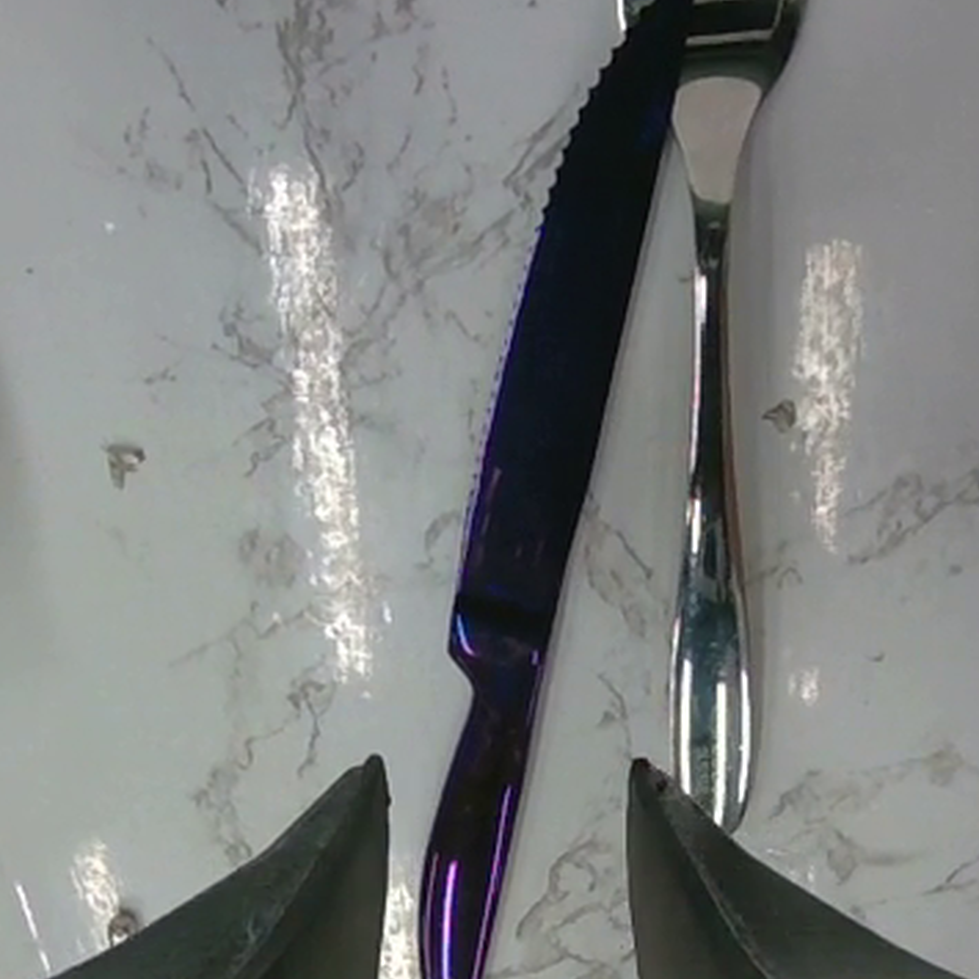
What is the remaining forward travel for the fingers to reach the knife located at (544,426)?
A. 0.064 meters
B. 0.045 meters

A

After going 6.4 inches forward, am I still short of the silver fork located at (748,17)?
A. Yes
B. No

B

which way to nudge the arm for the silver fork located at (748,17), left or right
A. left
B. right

B

